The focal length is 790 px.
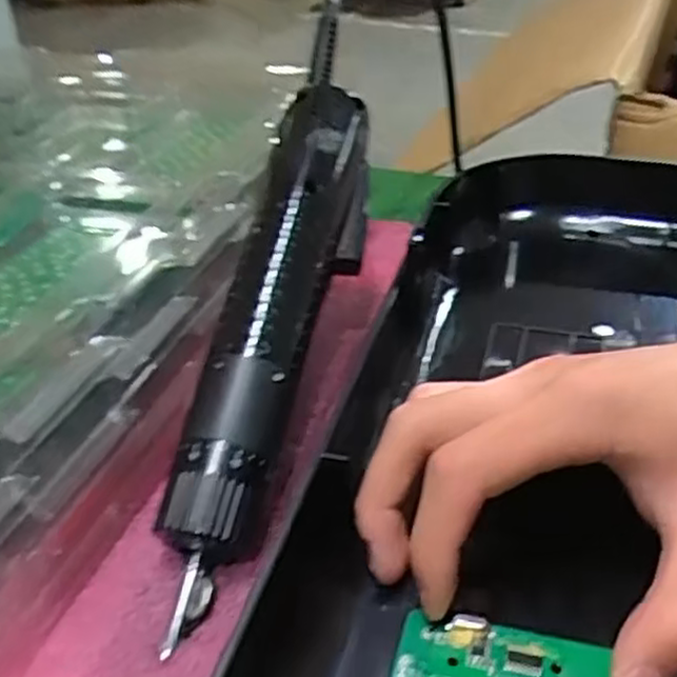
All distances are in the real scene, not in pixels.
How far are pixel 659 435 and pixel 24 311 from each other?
0.716 ft

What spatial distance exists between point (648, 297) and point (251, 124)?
22.5cm

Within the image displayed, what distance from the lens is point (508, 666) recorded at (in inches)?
8.52

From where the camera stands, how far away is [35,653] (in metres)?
0.238

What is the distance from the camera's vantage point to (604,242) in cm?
40.5

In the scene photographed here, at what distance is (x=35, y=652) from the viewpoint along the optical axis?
0.238 metres

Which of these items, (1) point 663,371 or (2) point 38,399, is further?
(2) point 38,399

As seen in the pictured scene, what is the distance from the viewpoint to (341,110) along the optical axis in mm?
325

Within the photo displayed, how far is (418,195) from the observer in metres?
0.495

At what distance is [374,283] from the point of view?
395 mm

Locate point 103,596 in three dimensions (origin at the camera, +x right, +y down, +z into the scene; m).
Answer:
(-0.075, 0.082, 0.256)

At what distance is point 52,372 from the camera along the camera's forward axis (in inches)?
10.47

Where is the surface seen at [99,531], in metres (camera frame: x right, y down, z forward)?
(-0.082, 0.066, 0.275)

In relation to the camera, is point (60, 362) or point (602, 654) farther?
point (60, 362)

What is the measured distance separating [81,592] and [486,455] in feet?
0.454

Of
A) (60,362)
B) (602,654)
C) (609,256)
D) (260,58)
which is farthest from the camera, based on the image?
(260,58)

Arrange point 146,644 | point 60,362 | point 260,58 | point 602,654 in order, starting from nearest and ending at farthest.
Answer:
1. point 602,654
2. point 146,644
3. point 60,362
4. point 260,58

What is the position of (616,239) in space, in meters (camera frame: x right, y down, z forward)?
(0.143, -0.051, 0.405)

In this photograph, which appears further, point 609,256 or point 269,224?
point 609,256

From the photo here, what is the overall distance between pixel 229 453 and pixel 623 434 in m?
0.121

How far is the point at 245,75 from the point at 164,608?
1.138ft

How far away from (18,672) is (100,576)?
0.125 ft

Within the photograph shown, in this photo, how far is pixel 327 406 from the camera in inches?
12.91
